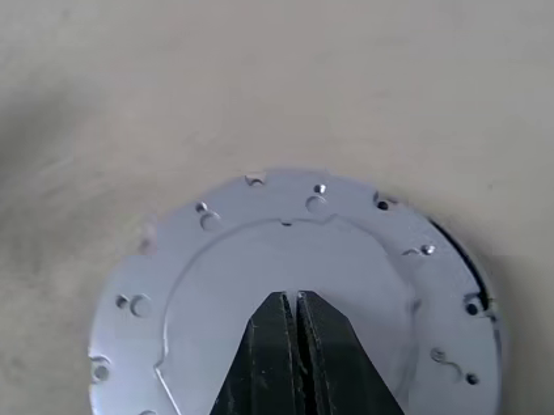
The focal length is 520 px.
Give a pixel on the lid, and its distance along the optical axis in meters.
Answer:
(216, 314), 0.112 meters

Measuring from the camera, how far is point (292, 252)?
120 millimetres

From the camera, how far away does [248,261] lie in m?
0.119

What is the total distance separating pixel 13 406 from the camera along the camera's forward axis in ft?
0.562

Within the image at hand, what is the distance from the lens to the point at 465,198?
16.3cm

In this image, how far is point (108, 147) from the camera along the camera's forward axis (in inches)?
9.02

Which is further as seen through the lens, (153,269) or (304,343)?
(153,269)

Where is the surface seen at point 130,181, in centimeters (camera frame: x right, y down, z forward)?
(-6.2, -1.1, 21.3)

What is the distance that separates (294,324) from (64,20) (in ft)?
0.934

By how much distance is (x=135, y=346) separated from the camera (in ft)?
0.369

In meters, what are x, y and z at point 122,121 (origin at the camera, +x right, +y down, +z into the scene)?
(-0.072, -0.040, 0.236)

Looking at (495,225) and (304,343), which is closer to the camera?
(304,343)

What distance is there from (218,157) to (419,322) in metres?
0.118

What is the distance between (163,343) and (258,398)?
0.051 m

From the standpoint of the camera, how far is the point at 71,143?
0.239 metres

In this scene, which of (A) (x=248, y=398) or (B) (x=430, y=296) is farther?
(B) (x=430, y=296)

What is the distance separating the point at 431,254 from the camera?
0.118 metres
